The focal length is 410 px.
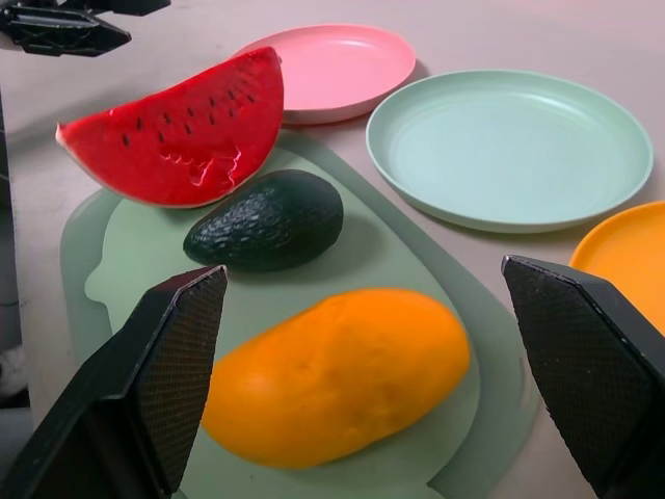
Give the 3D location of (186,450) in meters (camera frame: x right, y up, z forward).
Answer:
(-0.025, -0.036, 0.072)

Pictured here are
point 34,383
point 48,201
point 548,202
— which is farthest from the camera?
point 48,201

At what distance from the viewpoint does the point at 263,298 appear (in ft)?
0.749

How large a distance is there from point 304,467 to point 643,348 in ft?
0.404

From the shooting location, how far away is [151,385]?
6.1 centimetres

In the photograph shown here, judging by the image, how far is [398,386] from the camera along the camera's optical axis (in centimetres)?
14.8

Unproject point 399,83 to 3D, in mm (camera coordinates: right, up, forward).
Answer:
(63, 145, 358)

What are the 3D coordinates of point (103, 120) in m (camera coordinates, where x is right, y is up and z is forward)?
(-0.133, 0.076, 0.241)

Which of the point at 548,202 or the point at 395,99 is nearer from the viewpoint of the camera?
the point at 548,202

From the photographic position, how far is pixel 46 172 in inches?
13.77

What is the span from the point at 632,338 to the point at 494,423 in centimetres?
12.9

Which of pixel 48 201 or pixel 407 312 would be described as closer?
pixel 407 312

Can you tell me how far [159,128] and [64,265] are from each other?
0.108 m

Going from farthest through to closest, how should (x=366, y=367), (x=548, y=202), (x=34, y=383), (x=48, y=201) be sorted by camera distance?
(x=48, y=201) → (x=548, y=202) → (x=34, y=383) → (x=366, y=367)

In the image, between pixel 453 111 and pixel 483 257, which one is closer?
pixel 483 257

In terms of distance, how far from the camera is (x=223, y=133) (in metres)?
0.281

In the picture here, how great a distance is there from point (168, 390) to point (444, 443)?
139mm

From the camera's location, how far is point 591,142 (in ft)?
0.966

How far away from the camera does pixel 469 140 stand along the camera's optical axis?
0.314 meters

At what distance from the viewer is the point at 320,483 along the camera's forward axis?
0.162 metres

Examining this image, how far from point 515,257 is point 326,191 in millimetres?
137

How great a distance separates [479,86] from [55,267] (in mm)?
361

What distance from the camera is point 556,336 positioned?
0.259 ft
